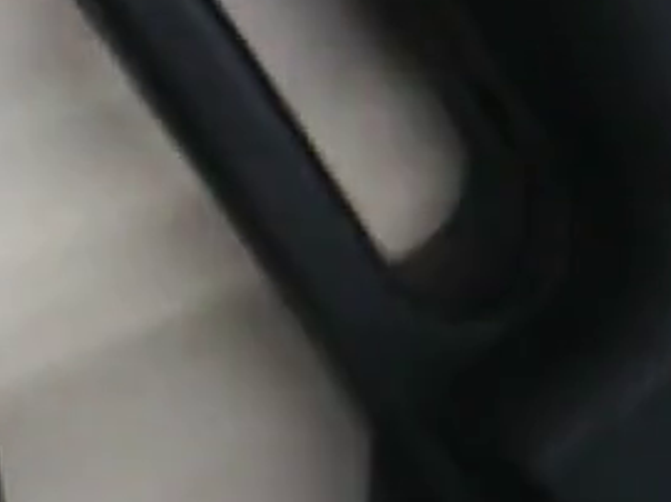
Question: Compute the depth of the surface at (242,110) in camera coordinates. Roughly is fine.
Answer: ~0.15 m

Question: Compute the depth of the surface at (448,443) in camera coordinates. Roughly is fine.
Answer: ~0.11 m

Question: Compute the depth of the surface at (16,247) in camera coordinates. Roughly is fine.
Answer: ~0.19 m

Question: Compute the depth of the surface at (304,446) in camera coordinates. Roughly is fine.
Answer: ~0.21 m

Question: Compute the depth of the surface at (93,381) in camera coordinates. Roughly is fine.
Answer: ~0.19 m

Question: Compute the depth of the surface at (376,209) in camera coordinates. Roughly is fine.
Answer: ~0.20 m

